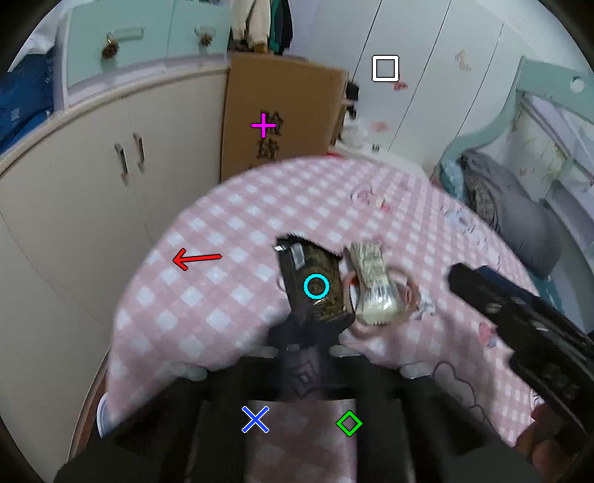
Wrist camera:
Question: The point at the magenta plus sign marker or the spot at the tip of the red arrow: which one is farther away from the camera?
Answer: The point at the magenta plus sign marker is more distant.

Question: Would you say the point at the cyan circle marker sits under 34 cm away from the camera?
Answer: Yep.

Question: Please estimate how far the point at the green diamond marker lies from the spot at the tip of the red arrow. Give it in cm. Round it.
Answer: Approximately 16 cm.

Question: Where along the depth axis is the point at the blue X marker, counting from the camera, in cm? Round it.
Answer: Looks like 10 cm.

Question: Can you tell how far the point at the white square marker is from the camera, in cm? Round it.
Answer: Estimated at 102 cm.

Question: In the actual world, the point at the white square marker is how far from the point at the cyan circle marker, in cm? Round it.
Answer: It comes to 154 cm.

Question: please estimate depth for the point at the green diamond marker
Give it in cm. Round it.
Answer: Maybe 10 cm.

